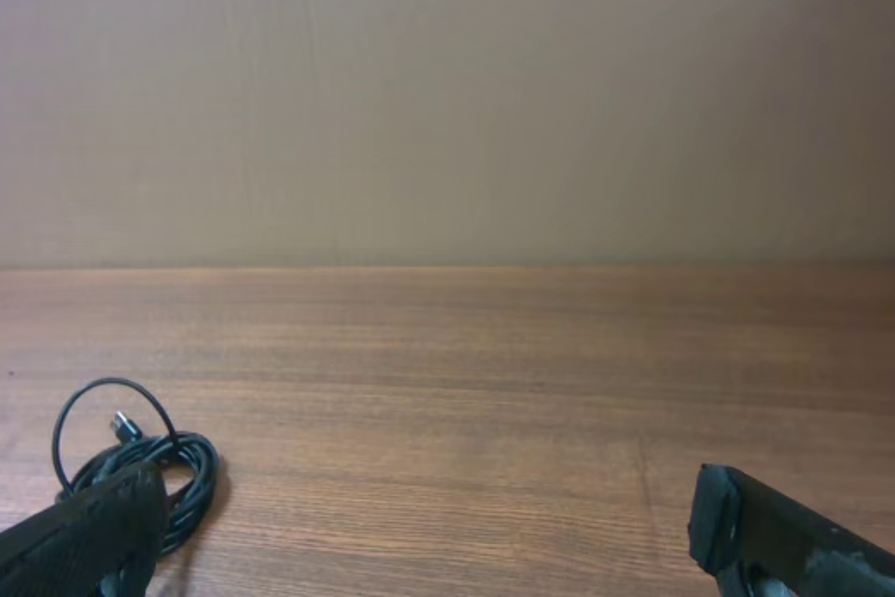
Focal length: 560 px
**Question:** Is the small plug near x=125, y=428 leftwards compared to the claw? Answer yes or no.
**Answer:** yes

**Question:** how far do I still have to push forward to be even with the small plug near x=125, y=428
I need it in centimeters. Tell me briefly.
**Answer:** Looks like 24.3 cm.

